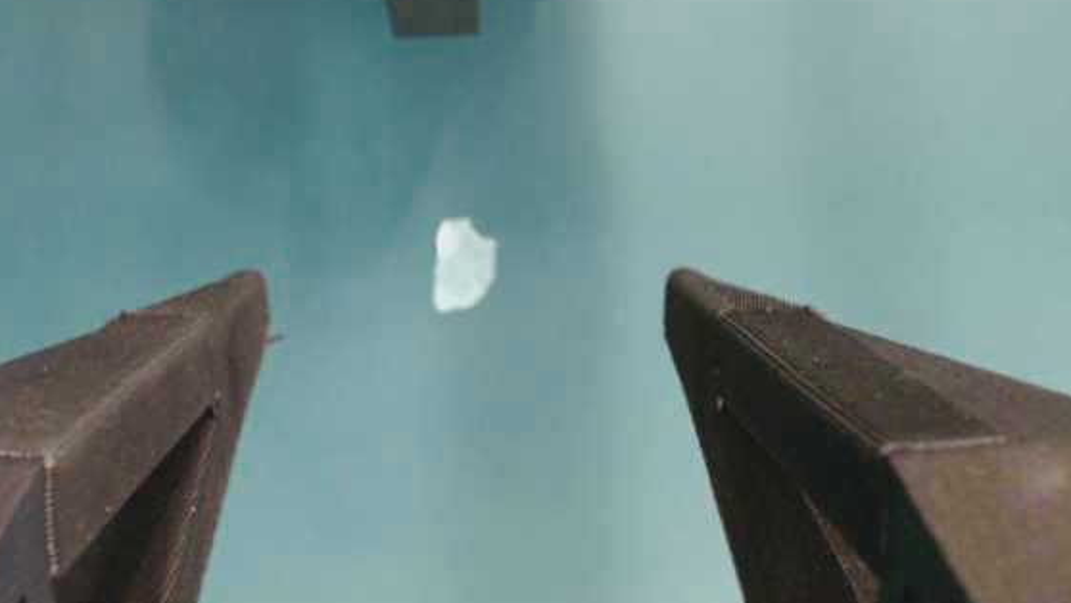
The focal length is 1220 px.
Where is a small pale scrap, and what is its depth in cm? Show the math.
Location: (463, 265)
Edge pixels: (465, 217), (465, 310)
Apparent span = 310 − 217 = 93 px
True span ≈ 1.8 cm
Distance = focal length × true span ÷ apparent span = 1220 × 1.8 ÷ 93 = 23.6 cm
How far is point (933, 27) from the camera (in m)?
0.248
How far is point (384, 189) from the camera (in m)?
0.243
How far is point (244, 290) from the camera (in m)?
0.152
